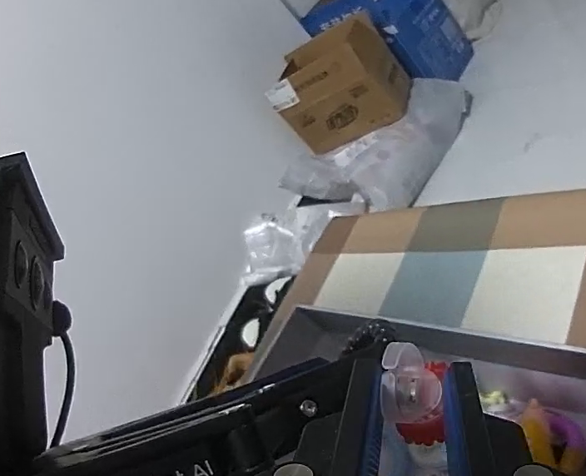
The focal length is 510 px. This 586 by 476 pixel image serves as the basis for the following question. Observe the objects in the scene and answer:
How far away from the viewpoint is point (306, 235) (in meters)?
1.096

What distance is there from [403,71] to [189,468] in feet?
3.767

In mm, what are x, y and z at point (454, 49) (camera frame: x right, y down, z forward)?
(409, -506, 1251)

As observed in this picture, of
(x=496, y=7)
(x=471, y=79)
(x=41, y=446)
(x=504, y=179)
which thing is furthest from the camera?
(x=496, y=7)

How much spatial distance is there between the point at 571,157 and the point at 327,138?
546 mm

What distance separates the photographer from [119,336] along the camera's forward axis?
0.998m

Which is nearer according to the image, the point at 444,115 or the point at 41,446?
the point at 41,446

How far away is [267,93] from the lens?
3.749 feet

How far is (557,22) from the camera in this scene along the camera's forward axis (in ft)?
3.762

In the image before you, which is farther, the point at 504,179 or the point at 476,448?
the point at 504,179

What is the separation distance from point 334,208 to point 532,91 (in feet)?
1.706

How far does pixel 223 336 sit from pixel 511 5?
1.271 metres

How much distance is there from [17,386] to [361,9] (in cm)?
118.8

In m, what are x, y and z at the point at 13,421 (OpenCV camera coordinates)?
(-0.072, 0.043, 0.108)

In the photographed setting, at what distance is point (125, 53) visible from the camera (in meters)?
1.004

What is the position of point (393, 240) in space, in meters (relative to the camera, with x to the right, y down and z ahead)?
(0.067, 0.002, 0.338)

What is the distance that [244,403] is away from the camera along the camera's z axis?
4.88 inches

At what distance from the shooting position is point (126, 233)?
101.4 cm

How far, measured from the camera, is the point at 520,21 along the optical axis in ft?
4.174

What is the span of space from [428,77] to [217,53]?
0.517 metres

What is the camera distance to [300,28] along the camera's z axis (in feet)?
4.230

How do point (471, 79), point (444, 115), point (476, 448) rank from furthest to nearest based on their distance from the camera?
point (471, 79)
point (444, 115)
point (476, 448)
